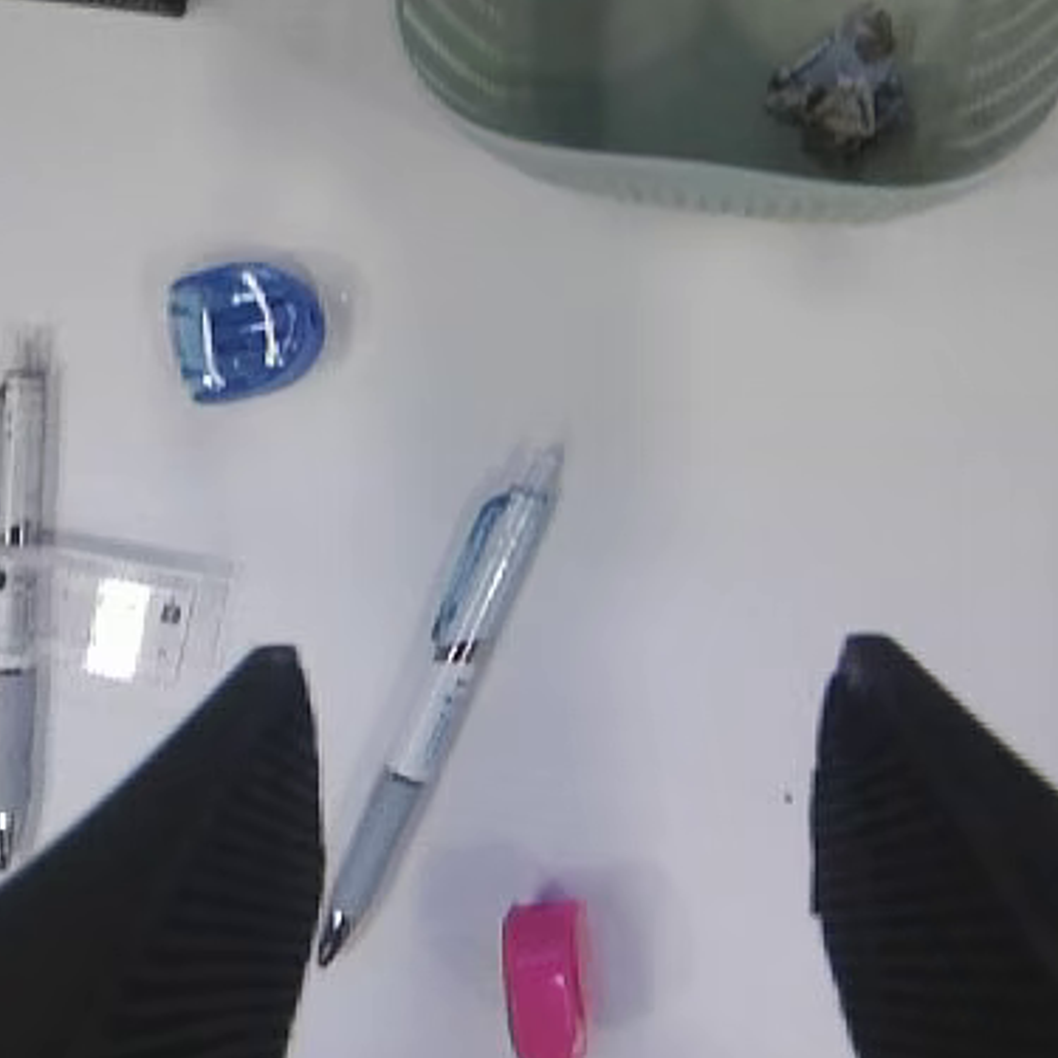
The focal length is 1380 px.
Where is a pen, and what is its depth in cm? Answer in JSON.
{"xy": [512, 526], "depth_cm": 37.4}
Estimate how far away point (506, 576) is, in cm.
37.4
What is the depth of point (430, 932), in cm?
37.5
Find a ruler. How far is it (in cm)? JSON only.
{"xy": [134, 613], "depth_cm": 38.9}
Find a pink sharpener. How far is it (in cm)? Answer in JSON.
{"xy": [543, 935], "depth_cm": 34.5}
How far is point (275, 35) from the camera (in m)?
0.404
